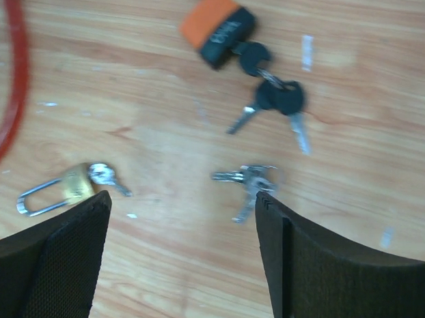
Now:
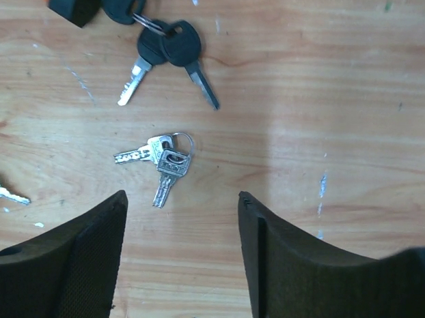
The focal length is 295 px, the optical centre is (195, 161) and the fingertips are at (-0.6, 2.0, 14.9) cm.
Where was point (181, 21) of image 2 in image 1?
[293, 81]
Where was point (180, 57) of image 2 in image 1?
[286, 108]
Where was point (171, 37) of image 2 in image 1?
[284, 91]
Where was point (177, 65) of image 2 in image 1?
[283, 113]
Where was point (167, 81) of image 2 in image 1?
[270, 124]
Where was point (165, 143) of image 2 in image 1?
[258, 172]
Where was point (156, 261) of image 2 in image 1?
[223, 270]
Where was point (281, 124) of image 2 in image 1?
[359, 177]
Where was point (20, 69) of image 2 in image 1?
[154, 90]
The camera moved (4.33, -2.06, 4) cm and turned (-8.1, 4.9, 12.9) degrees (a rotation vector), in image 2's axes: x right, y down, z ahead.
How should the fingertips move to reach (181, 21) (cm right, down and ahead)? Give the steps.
In image 1: (293, 81)
Lens distortion: small
Corrected for the turn = (293, 81) rotated by (8.1, -4.9, -12.9) degrees = (245, 19)
Shift in x = 245 - 181 = 64 px
Pixels from centre = 245 - 195 = 50 px
Depth = (focal length × move right - pixels from centre × move ahead) / shift = (295 × 4.33 - 50 × 4) / 64 = (1277.35 - 200) / 64 = 1077.35 / 64 = 16.8 cm
Right of the camera = (x - centre x) × depth / focal length = (181 - 195) × 16.8 / 295 = -0.8 cm
Down from the camera = (y - centre y) × depth / focal length = (21 - 161) × 16.8 / 295 = -8.0 cm
From the fingertips = (right, down, depth) - fingertips = (-0.8, -8.0, 16.8) - (-0.6, 2.0, 14.9) = (-0.2, -10.0, 1.9) cm
Between the fingers? no
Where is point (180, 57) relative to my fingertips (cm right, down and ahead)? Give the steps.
In image 1: (286, 108)
Lens distortion: small
Corrected for the turn = (286, 108) rotated by (8.1, -4.9, -12.9) degrees = (243, 49)
Shift in x = 243 - 180 = 63 px
Pixels from centre = 243 - 195 = 48 px
Depth = (focal length × move right - pixels from centre × move ahead) / shift = (295 × 4.33 - 48 × 4) / 63 = (1277.35 - 192) / 63 = 1085.35 / 63 = 17.2 cm
Right of the camera = (x - centre x) × depth / focal length = (180 - 195) × 17.2 / 295 = -0.9 cm
Down from the camera = (y - centre y) × depth / focal length = (57 - 161) × 17.2 / 295 = -6.1 cm
From the fingertips = (right, down, depth) - fingertips = (-0.9, -6.1, 17.2) - (-0.6, 2.0, 14.9) = (-0.3, -8.1, 2.3) cm
Between the fingers? no
